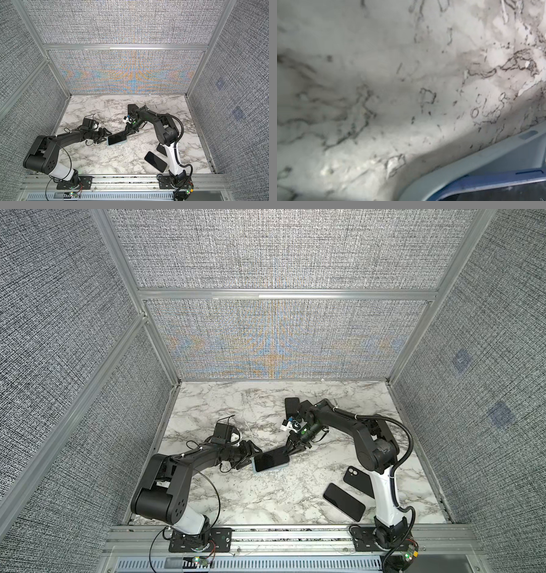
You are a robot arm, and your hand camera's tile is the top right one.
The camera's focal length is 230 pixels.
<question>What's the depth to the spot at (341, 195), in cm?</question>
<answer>roughly 8.9 centimetres</answer>
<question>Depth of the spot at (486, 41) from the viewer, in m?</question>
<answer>roughly 0.103 metres</answer>
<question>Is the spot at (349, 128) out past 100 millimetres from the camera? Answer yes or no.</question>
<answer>no</answer>
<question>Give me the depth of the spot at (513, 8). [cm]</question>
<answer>roughly 10.6 centimetres</answer>
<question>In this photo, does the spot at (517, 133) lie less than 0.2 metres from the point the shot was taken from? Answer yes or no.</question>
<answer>yes</answer>
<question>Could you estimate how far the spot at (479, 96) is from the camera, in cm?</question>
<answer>roughly 11.2 centimetres</answer>
